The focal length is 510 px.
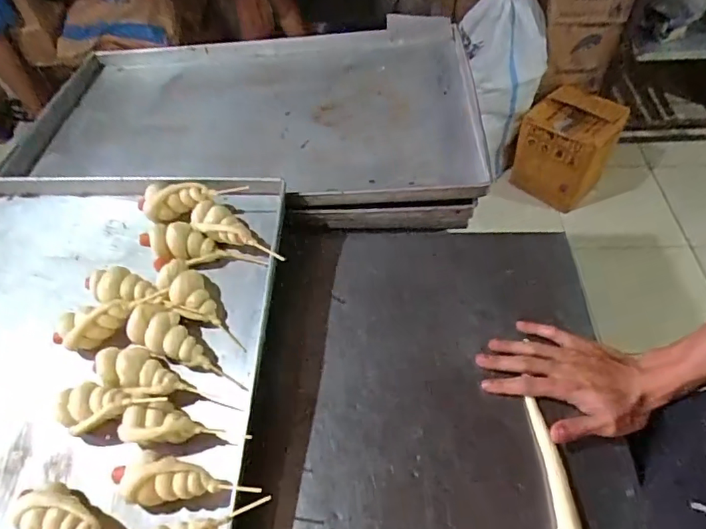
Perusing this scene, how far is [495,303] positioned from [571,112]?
1467 mm

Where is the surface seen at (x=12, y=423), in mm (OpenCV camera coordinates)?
(-358, 168, 535)

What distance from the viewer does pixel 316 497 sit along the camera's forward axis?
0.51 m

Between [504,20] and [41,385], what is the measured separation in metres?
1.76

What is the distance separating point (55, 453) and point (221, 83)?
69.9cm

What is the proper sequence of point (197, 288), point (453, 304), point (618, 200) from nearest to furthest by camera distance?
point (197, 288) → point (453, 304) → point (618, 200)

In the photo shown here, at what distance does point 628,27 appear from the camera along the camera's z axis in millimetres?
1769

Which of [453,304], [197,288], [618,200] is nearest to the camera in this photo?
[197,288]

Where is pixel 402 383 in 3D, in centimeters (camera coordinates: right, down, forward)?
(5.6, 13.6, 58.4)

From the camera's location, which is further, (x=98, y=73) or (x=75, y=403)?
(x=98, y=73)

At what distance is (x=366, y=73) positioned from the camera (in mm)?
903

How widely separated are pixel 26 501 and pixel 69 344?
0.535ft

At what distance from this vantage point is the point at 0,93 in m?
2.25

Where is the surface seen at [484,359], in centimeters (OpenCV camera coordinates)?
(15.0, 10.9, 58.2)

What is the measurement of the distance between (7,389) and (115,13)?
184.2 centimetres

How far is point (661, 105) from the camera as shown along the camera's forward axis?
215.4cm

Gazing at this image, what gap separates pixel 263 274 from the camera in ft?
1.98

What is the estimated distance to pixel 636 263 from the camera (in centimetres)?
194.8

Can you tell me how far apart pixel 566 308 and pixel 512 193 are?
1.40 meters

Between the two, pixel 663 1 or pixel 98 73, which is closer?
pixel 98 73

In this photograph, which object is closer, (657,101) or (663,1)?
(663,1)

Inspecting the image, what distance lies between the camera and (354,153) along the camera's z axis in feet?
2.62

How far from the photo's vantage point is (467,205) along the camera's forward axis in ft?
2.20
